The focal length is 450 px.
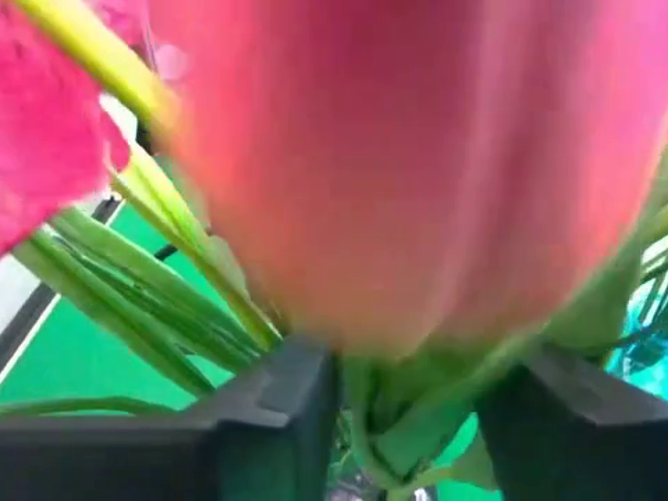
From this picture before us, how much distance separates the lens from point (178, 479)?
0.04m

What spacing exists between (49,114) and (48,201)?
0.043 ft

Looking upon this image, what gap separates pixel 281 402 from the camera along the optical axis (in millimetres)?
61

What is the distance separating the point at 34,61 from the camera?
0.231 ft

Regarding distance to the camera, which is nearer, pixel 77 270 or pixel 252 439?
pixel 252 439

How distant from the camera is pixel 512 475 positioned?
0.255 feet

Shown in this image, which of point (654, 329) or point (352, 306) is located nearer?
point (352, 306)

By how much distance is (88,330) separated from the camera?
396 millimetres

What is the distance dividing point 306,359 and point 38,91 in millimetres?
58

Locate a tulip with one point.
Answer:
[414,166]

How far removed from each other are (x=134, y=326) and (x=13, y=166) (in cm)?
4.1

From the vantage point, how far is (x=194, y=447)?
0.111 ft

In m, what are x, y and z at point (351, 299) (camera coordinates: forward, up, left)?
(0.078, -0.009, -0.003)

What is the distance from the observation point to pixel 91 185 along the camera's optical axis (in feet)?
0.24

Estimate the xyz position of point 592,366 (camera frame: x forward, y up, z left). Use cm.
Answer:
(6.8, -1.8, -4.1)

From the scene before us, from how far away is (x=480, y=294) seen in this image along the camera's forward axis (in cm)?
7.4

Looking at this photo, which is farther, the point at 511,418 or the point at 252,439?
the point at 511,418

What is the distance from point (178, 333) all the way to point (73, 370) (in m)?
0.32
